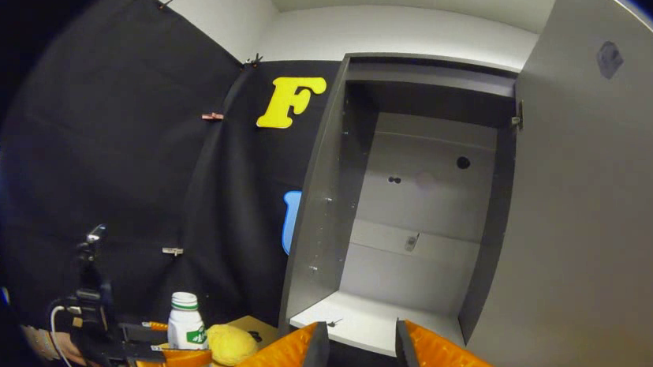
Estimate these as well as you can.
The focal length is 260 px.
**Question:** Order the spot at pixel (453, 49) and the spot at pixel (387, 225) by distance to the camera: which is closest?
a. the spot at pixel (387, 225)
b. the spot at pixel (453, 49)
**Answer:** a.

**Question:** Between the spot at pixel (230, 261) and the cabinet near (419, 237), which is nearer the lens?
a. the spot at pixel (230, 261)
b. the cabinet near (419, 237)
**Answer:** b.

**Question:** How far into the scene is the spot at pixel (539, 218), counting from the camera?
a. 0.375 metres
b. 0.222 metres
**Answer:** b.

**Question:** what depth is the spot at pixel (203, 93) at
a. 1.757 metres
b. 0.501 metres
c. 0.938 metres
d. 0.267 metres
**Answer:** c.

